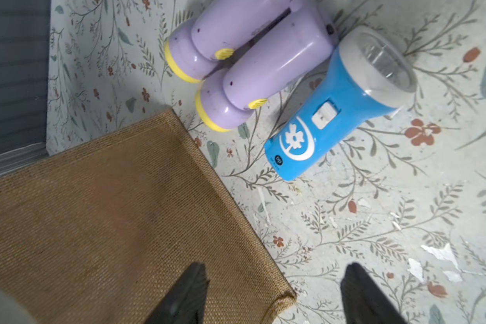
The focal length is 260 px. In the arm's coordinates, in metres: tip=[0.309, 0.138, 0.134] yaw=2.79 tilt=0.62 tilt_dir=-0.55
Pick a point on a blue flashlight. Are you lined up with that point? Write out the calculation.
Blue flashlight: at (341, 101)
Going straight down, the gripper lands at: (377, 152)
Gap right in the image ~ -0.014 m
Gap up in the image ~ 0.042 m
Image right, in the arm's axes = (cos(yaw), sin(yaw)) = (cos(2.79), sin(2.79)) = (-0.939, 0.344)
Image up, in the arm's axes = (-sin(yaw), cos(yaw)) = (-0.344, -0.939)
Move = gap right * image right + gap up * image up = -0.014 * (-0.939, 0.344) + 0.042 * (-0.344, -0.939) = (-0.001, -0.044) m
Goal = tip + move = (0.309, 0.138) + (-0.001, -0.044) = (0.308, 0.094) m
Distance to move = sqrt((-0.001)**2 + (-0.044)**2) = 0.044 m
Lined up (within 0.02 m)? 0.044 >= 0.02, so no
